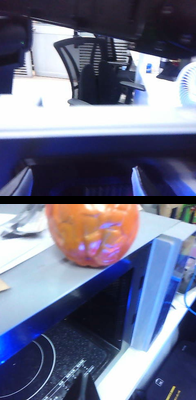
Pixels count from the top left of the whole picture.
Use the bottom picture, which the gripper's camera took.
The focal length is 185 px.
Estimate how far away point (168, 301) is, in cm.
33.9
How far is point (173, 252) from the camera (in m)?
0.25
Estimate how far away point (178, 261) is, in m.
0.27
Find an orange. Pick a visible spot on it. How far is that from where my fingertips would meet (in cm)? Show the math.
Where the fingertips would meet: at (85, 376), depth: about 9.5 cm
Orange: at (92, 232), depth: about 12.9 cm
Forward = object depth - fingertip depth = 12.9 - 9.5 = 3.4 cm
Right of the fingertips: about 0.2 cm
Down from the fingertips: about -8.7 cm
Distance = sqrt(forward^2 + right^2 + down^2) = sqrt(3.4^2 + 0.2^2 + (-8.7)^2) = 9.3 cm
